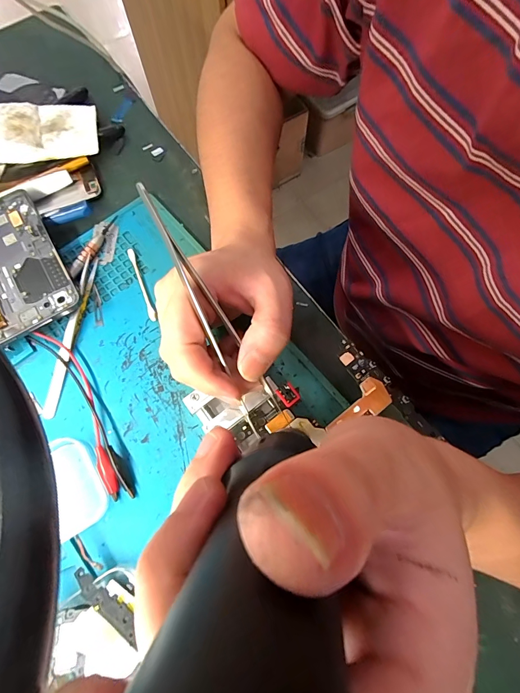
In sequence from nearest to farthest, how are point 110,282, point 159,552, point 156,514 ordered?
point 159,552
point 156,514
point 110,282

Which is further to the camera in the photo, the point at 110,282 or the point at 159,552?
the point at 110,282

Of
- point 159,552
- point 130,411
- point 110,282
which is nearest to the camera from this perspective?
point 159,552

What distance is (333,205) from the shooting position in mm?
1222

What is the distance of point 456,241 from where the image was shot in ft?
0.829

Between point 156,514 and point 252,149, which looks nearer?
point 156,514

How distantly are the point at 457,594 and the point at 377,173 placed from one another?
11.32 inches

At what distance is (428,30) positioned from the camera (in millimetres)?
201

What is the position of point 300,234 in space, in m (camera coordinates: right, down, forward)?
(0.148, -0.408, 1.233)

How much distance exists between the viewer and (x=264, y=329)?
17.9 cm

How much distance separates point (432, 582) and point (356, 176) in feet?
1.008

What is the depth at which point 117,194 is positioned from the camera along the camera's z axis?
318 mm

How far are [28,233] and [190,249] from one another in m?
0.135

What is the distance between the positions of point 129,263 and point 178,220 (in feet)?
0.197

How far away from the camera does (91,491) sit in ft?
0.782

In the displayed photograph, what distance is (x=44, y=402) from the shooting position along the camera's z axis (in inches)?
10.26

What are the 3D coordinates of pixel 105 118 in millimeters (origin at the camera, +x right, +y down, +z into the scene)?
(-155, -230, 342)

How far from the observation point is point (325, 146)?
125.7 centimetres

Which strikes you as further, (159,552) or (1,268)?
(1,268)

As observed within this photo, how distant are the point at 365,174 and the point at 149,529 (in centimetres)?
32.2

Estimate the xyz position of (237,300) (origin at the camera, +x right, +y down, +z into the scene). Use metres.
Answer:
(-0.013, -0.027, 0.200)

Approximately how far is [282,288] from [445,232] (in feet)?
0.500

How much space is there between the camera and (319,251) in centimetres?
55.4
